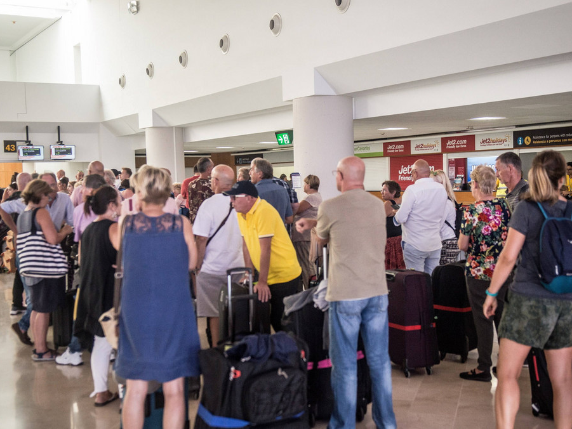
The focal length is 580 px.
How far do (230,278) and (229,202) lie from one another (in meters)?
0.83

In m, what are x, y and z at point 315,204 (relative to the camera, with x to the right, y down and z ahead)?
(0.33, -0.11, 6.43)

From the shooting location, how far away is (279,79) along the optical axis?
9121 mm

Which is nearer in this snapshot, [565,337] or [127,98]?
[565,337]

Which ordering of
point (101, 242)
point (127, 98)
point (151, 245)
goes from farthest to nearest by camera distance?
point (127, 98) → point (101, 242) → point (151, 245)

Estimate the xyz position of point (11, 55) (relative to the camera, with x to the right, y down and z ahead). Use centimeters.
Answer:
(-1090, -631, 2311)

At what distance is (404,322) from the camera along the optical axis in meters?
4.32

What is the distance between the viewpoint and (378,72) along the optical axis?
25.3 ft

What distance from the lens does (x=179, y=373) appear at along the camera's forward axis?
2.89m

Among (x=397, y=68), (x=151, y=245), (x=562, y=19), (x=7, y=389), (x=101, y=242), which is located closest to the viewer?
(x=151, y=245)

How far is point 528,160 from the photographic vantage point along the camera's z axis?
1298 centimetres

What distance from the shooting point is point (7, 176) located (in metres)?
25.0

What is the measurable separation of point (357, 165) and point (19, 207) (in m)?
5.05

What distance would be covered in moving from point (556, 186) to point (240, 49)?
7.72 m

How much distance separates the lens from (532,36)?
19.4 ft

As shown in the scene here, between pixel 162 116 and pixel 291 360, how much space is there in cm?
1148

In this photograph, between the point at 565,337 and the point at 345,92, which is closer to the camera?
the point at 565,337

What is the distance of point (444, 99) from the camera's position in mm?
7934

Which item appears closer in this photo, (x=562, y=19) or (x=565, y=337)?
(x=565, y=337)

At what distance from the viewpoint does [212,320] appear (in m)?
4.33

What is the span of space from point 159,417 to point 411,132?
12.1m

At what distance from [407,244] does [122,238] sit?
3.26 m

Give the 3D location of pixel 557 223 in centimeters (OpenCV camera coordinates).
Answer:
(135, 4, 284)
